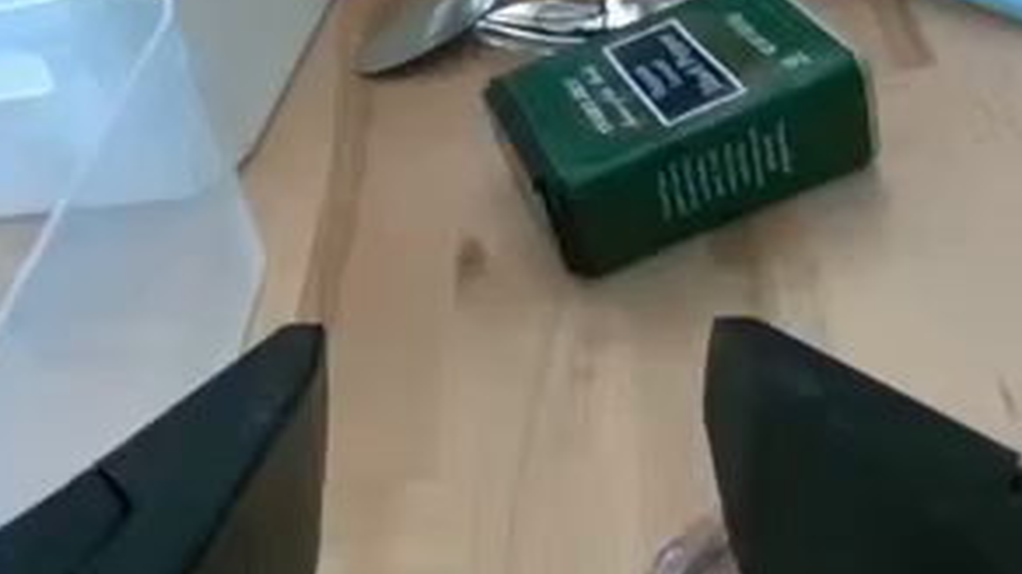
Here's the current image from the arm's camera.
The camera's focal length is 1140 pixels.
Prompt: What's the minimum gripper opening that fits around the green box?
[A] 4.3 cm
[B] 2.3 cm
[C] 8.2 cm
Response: [C] 8.2 cm

